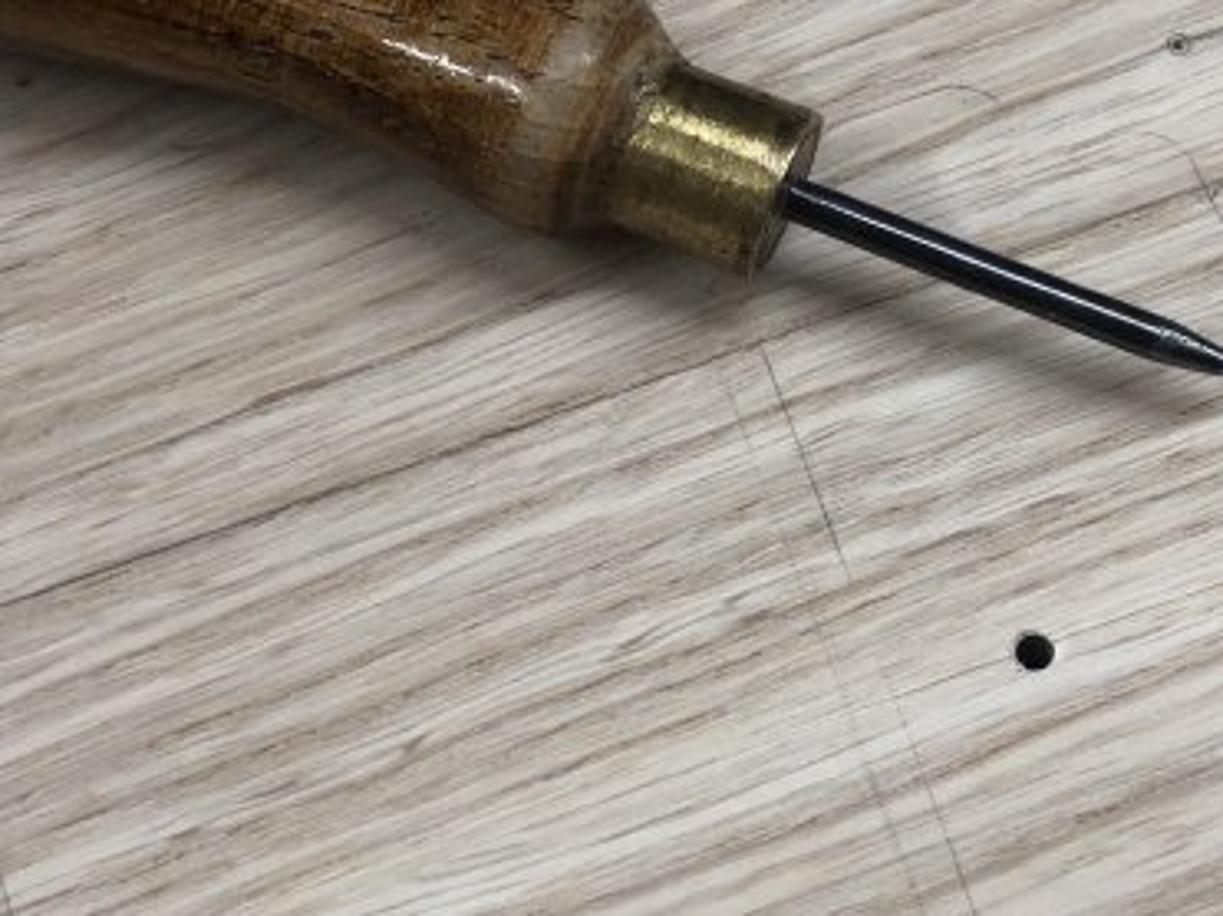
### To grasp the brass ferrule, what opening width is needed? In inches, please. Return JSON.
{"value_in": 0.6}

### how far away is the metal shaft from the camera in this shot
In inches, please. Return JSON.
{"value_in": 9.0}

